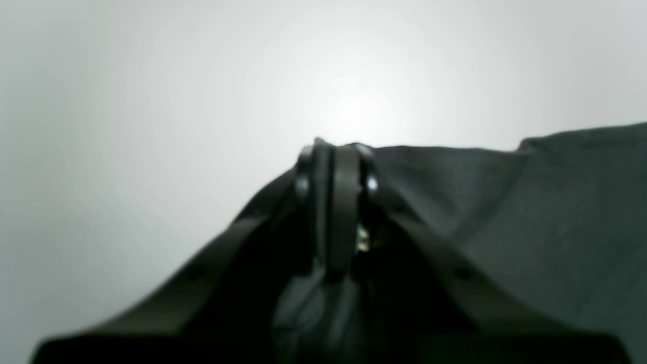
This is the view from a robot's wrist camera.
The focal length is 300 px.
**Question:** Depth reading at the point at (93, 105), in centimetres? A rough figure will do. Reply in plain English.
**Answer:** 15 cm or so.

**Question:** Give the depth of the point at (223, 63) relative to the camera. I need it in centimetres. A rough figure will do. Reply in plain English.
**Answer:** I'd say 15 cm.

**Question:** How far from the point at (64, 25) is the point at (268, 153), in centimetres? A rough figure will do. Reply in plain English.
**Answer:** My estimate is 12 cm.

